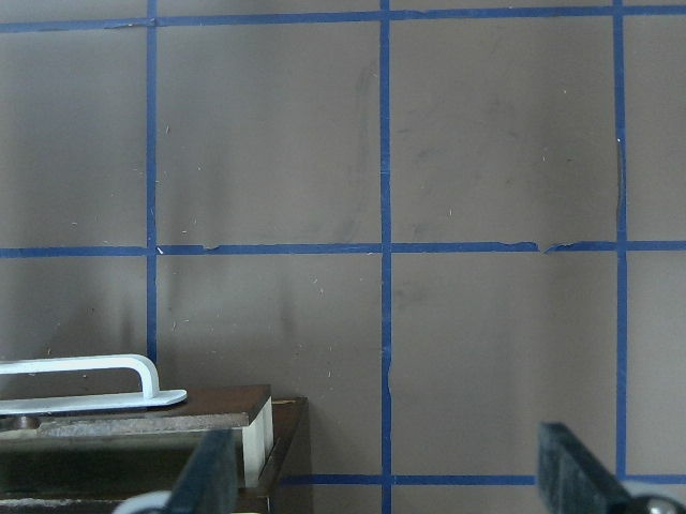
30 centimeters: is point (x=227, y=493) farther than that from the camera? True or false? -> false
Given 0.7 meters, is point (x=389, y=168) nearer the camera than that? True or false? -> true
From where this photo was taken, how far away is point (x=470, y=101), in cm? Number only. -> 50.8
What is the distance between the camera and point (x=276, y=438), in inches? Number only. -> 15.8
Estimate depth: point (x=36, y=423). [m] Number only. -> 0.348
